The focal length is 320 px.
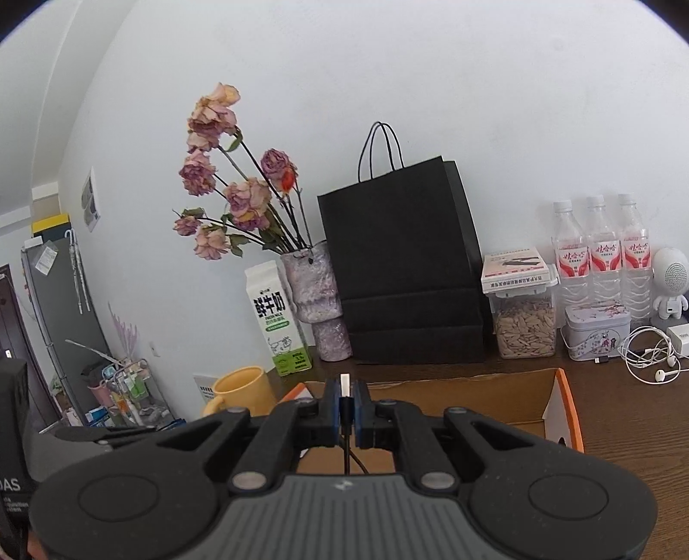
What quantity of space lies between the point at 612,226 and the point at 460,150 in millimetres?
295

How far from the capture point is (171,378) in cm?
149.0

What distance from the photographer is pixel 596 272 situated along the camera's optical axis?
0.392m

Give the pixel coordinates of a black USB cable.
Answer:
(345,390)

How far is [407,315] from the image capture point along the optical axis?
533 mm

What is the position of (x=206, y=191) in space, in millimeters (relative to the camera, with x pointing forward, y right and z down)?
(596, -293, -250)

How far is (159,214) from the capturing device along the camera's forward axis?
1052 mm

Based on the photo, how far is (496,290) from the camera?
39.8 centimetres

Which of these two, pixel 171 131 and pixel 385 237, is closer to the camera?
pixel 385 237

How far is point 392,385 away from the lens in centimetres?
36.8

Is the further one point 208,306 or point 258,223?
point 208,306

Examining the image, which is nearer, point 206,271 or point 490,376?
point 490,376

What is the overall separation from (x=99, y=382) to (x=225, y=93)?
239.7 centimetres

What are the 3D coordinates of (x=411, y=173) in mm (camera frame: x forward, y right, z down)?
(448, 99, -208)

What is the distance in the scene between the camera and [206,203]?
87.1 centimetres

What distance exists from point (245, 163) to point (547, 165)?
2.246 ft

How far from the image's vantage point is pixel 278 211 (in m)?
0.661
